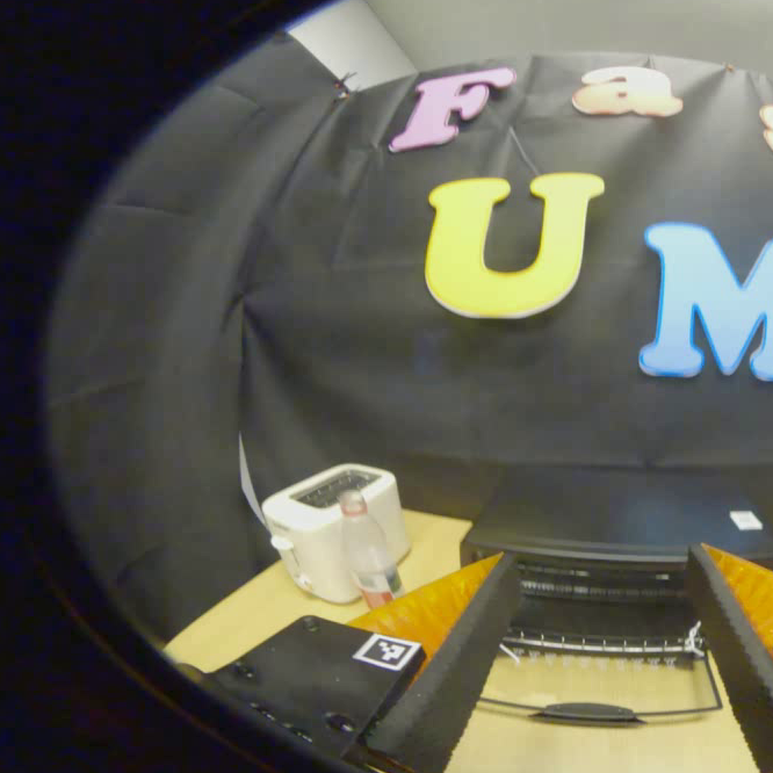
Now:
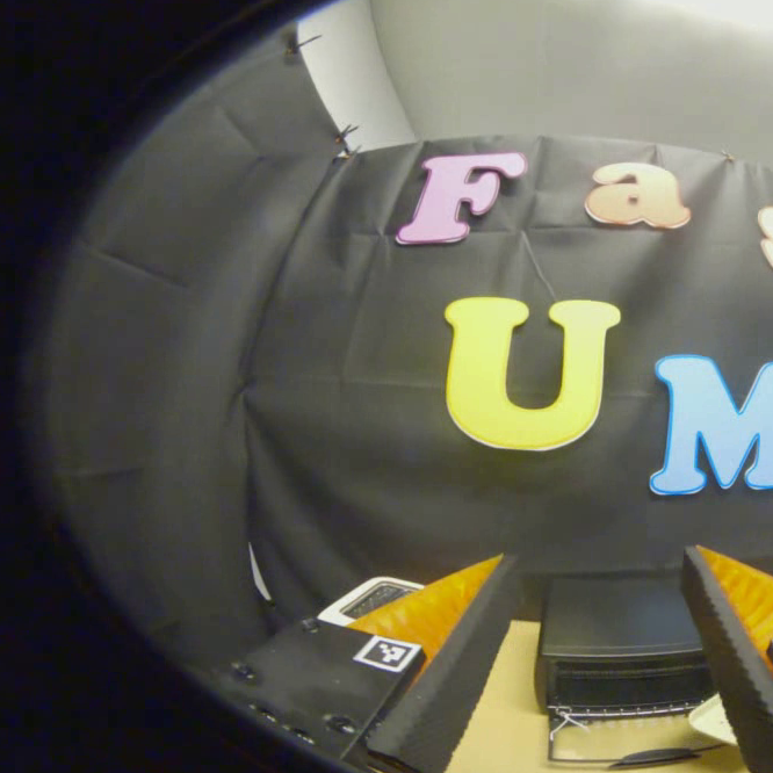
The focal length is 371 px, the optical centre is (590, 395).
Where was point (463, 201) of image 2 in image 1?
[453, 110]
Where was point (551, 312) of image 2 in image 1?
[533, 186]
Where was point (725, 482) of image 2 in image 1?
[727, 366]
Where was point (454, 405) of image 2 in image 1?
[431, 277]
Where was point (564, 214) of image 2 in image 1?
[552, 109]
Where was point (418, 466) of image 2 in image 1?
[397, 347]
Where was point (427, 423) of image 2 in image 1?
[409, 302]
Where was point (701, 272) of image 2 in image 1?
[696, 154]
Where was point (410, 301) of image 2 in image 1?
[399, 196]
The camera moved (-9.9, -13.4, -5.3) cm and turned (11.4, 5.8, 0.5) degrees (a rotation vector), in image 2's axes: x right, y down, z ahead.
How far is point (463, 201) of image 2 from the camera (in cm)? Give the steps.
In image 1: (453, 110)
Lens distortion: too large to triangulate
Estimated depth ~ 77.5 cm
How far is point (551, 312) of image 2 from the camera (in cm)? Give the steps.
In image 1: (533, 186)
Lens distortion: too large to triangulate
Estimated depth ~ 73.4 cm
